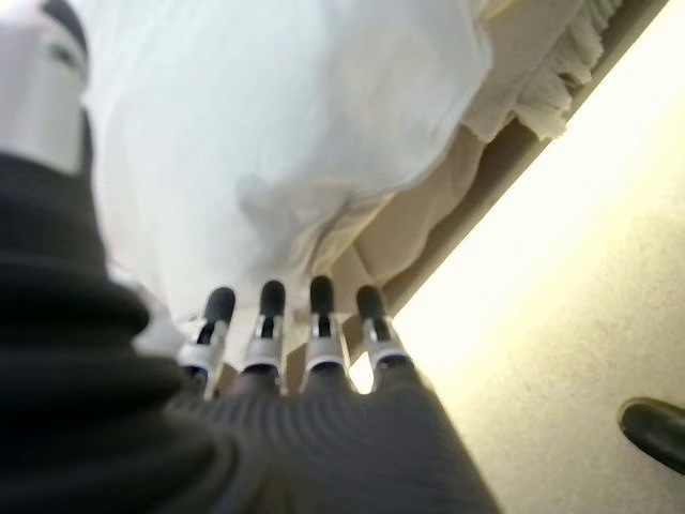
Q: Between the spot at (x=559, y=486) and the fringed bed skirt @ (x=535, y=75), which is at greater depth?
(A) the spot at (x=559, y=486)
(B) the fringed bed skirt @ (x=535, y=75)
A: (A) the spot at (x=559, y=486)
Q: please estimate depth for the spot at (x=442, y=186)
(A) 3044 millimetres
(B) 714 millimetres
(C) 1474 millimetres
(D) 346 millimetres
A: (D) 346 millimetres
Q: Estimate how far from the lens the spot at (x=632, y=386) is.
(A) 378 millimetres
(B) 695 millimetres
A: (A) 378 millimetres
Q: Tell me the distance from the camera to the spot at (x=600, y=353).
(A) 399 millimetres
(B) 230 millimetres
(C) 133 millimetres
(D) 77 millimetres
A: (A) 399 millimetres
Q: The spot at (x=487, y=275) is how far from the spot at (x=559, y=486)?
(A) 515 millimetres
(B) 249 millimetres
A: (B) 249 millimetres
